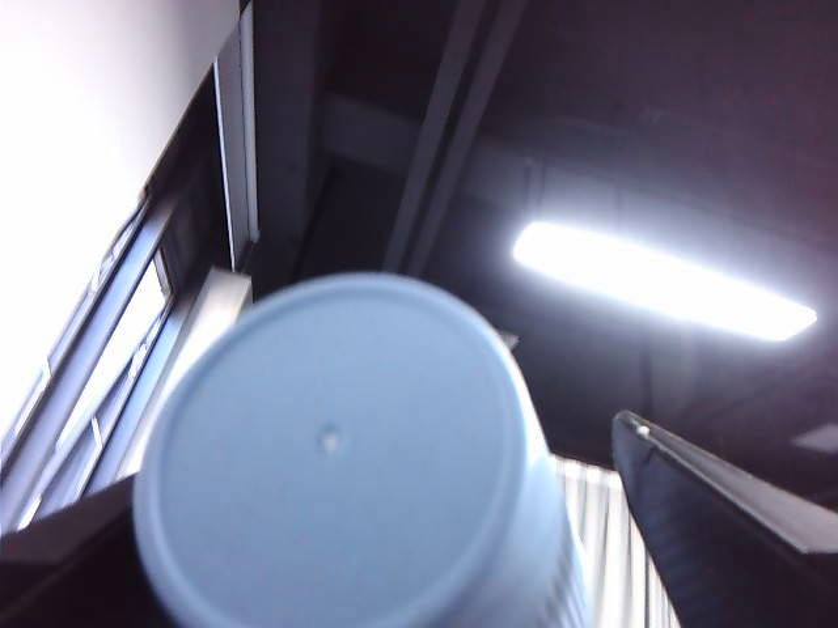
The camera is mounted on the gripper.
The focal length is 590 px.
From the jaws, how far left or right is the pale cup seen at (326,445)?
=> left: 1.3 cm
